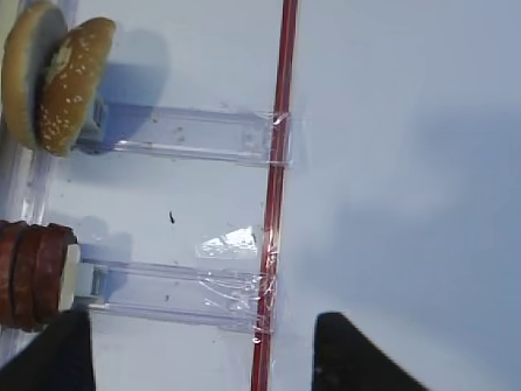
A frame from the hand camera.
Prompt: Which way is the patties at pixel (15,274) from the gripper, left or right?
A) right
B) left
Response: B

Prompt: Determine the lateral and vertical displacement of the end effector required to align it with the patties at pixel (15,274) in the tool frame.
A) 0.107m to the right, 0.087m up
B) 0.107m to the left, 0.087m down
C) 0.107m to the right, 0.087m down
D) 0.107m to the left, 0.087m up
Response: B

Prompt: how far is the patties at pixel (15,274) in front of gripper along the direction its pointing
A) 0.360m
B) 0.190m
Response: B

